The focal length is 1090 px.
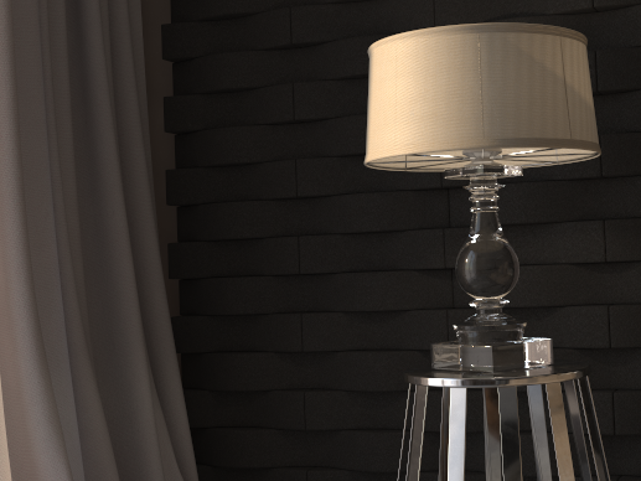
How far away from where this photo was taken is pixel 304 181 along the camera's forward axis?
9.30 ft

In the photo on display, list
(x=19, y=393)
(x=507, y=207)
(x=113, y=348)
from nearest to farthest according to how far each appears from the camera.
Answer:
(x=19, y=393) < (x=507, y=207) < (x=113, y=348)

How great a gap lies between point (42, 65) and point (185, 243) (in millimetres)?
632

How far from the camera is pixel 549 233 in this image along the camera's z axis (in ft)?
8.41

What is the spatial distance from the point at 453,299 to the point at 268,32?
0.86m

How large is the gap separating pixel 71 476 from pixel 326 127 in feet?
3.44

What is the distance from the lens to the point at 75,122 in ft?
9.24

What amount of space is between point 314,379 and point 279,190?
50 cm

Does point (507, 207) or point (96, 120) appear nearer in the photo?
point (507, 207)

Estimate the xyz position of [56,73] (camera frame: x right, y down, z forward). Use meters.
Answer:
(-0.63, -0.40, 2.70)

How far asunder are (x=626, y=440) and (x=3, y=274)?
143cm

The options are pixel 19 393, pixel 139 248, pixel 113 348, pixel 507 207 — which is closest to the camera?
pixel 19 393

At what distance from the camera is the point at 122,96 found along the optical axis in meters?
2.97

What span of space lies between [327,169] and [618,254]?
78 cm

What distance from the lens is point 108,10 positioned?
2.93 m

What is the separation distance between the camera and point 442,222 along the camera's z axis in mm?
2704

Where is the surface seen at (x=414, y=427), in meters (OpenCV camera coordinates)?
(0.18, 0.35, 2.03)

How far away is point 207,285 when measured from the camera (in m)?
2.98

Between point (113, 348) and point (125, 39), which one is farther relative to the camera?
point (125, 39)

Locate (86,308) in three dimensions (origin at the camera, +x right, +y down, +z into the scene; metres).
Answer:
(-0.55, 0.16, 2.69)

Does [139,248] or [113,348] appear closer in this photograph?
[113,348]

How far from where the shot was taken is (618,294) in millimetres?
2502

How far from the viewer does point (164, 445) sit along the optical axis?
111 inches
